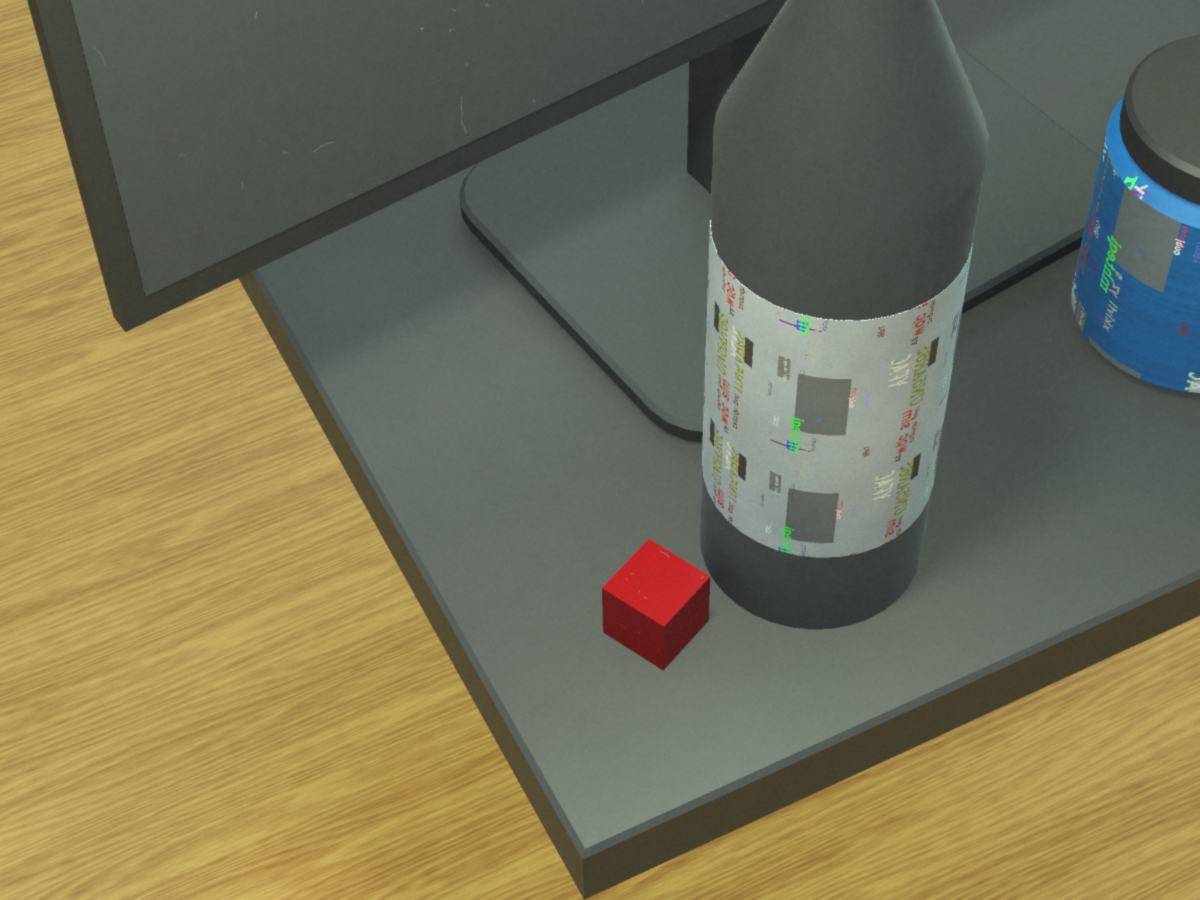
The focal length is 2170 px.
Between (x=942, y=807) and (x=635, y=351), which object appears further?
(x=942, y=807)

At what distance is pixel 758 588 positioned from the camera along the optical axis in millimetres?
712

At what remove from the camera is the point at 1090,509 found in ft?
2.464

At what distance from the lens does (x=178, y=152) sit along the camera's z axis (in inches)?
25.05

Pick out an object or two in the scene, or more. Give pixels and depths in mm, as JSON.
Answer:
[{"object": "cube", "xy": [655, 604], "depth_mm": 697}]

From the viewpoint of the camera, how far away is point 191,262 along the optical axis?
669mm

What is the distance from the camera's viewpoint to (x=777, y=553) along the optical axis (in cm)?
69.3

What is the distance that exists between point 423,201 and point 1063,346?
25.4 centimetres

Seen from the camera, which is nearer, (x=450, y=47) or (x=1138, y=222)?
(x=450, y=47)

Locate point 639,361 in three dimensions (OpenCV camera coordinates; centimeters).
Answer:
(1.4, -3.2, 78.5)

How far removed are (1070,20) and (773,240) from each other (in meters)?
0.382

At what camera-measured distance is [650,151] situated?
0.856 m

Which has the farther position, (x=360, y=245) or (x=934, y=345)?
(x=360, y=245)

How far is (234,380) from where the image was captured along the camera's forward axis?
1.778 m

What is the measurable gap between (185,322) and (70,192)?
0.200m

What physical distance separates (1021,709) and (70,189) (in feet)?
3.122

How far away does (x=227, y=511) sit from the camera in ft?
5.548

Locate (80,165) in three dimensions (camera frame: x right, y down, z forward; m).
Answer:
(-0.148, -0.081, 0.618)
